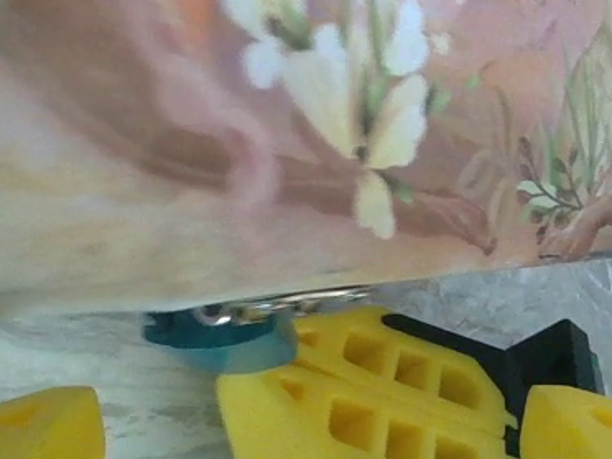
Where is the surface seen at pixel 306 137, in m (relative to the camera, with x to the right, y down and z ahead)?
(0.000, -0.010, 0.073)

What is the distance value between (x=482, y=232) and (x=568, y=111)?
0.038 meters

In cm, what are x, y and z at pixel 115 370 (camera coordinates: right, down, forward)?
(-4.5, 3.3, 15.4)

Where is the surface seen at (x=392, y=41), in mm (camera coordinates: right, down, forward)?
(11, -25, 83)

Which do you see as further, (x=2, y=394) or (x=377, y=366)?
(x=377, y=366)

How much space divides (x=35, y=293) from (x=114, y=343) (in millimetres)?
107

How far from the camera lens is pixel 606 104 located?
0.445 feet

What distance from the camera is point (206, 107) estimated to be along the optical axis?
6.2 centimetres

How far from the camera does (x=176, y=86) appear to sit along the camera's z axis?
59 mm

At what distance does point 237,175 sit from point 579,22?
0.091 meters

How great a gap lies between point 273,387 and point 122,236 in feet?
0.305

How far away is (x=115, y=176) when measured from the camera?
5.6cm

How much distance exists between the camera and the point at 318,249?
0.247ft

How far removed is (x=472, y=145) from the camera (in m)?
0.099

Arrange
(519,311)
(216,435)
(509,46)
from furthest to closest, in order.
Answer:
(519,311)
(216,435)
(509,46)

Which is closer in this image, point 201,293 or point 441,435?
point 201,293

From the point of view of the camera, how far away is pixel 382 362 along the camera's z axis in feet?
0.510

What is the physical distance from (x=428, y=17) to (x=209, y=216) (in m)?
0.046

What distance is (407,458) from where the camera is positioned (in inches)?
5.59

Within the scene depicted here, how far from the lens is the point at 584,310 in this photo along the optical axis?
0.356m

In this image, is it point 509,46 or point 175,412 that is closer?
point 509,46

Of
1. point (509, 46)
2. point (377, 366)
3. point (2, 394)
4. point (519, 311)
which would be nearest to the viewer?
point (509, 46)

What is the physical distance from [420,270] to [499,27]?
0.043 meters
